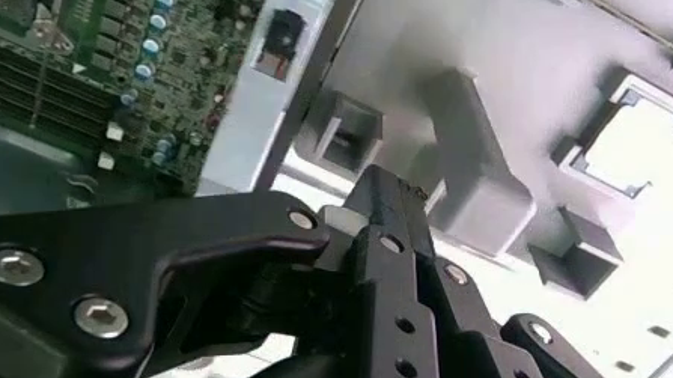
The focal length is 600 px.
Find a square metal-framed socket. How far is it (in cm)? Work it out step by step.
Location: (642, 128)
Opposite edges: (589, 183), (669, 93)
Size in pixels = sqrt((669 - 589)**2 + (183 - 93)**2) = 120 px
Actual size ~ 6.4 cm
Distance = focal length * actual size / size in pixels = 600 * 6.4 / 120 = 32.0 cm
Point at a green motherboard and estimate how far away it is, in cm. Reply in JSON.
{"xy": [77, 9], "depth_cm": 31.3}
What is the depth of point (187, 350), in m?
0.106
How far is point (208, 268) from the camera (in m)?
0.097
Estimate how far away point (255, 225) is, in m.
0.107
